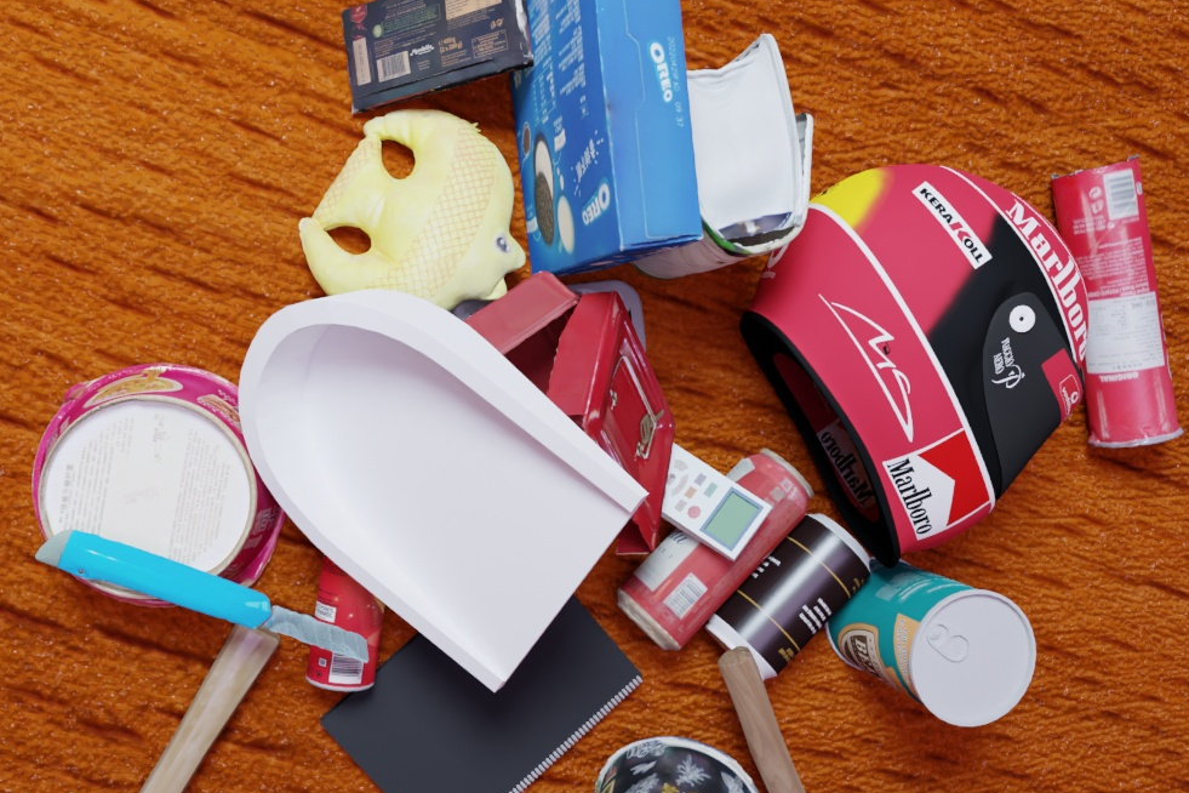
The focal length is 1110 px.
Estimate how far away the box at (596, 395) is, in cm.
78.8
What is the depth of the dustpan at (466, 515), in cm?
71.1
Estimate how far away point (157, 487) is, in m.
0.73
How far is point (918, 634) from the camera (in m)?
0.82
